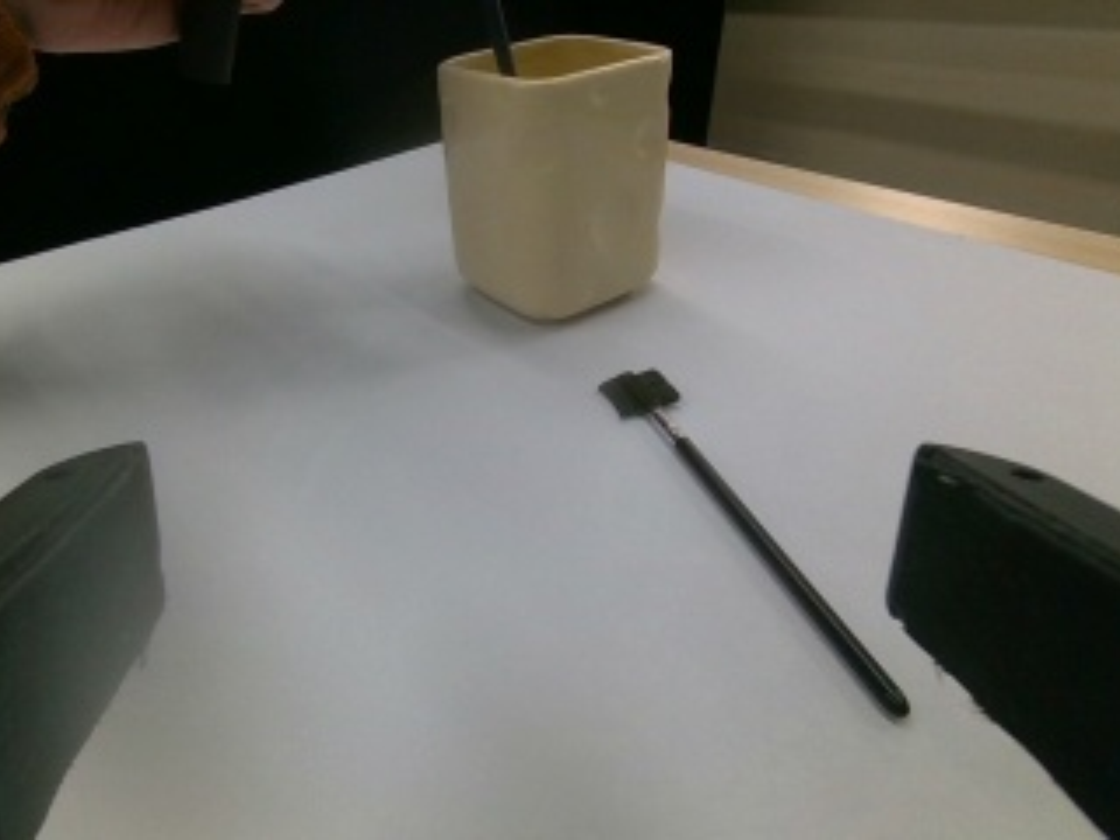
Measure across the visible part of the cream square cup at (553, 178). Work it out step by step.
Real size: about 9.7 cm
Endpoints: (449, 178), (663, 178)
Size in the image = 663 - 449 = 214 px
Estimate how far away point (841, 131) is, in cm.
142.9
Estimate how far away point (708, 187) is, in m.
0.486
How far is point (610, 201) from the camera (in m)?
0.331
